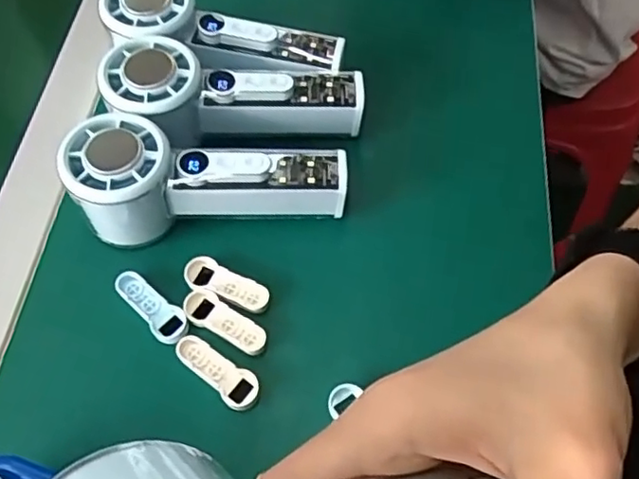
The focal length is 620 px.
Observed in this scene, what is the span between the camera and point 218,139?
396mm

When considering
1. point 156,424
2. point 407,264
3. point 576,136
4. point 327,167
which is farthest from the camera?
point 576,136

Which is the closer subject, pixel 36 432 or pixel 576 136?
pixel 36 432

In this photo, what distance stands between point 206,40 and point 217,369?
8.11 inches

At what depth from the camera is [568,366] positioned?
0.535 feet

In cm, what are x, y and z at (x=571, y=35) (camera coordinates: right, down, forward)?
(26.8, -21.8, 66.5)

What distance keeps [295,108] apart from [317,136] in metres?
0.030

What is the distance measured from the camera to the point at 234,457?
0.304 meters

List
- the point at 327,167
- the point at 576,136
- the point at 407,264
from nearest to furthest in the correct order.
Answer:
the point at 327,167, the point at 407,264, the point at 576,136

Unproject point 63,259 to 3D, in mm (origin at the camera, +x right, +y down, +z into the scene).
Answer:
(-147, 12, 355)

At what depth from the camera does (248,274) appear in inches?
13.77

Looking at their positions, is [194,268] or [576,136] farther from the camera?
[576,136]

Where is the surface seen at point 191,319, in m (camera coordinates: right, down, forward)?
(-0.070, 0.044, 0.340)

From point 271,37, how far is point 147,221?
13.9 centimetres

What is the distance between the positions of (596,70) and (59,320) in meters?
0.620

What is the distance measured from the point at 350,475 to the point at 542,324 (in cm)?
7.1

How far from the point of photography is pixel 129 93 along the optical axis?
350 millimetres

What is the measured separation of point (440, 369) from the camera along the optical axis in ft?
0.559

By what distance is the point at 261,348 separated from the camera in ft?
1.081

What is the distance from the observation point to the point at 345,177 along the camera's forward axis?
348 mm

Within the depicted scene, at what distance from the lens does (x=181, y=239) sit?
1.184 ft

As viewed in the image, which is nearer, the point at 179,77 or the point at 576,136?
the point at 179,77
